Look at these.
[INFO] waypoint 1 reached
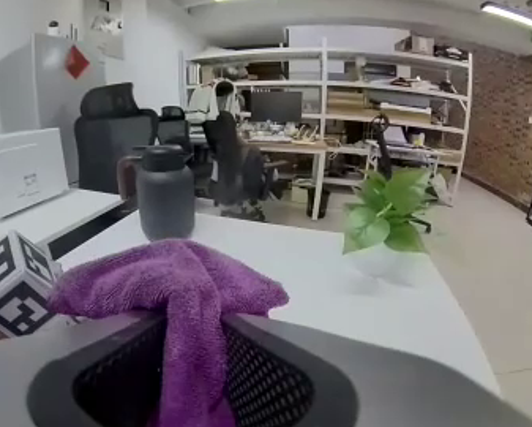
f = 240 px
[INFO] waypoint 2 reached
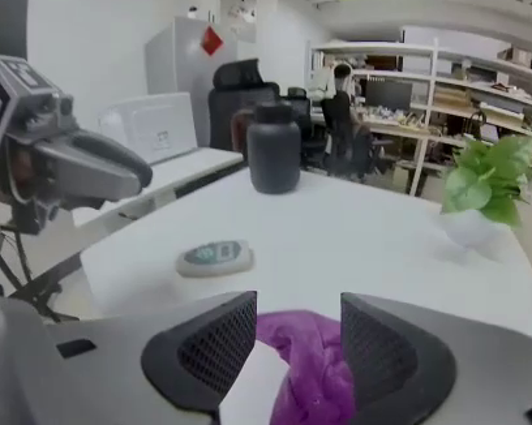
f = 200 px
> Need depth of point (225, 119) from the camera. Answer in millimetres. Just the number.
1155
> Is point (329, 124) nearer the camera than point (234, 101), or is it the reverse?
point (234, 101)
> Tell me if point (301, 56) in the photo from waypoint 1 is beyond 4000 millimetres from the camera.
No.
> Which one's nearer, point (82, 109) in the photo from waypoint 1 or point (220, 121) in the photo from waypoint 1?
point (82, 109) in the photo from waypoint 1
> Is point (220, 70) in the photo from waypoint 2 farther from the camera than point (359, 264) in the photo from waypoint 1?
Yes.
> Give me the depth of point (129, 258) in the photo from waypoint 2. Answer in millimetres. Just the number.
337
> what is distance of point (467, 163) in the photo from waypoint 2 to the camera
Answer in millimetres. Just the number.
238
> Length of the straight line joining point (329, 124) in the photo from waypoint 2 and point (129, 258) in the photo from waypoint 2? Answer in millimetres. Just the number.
1760
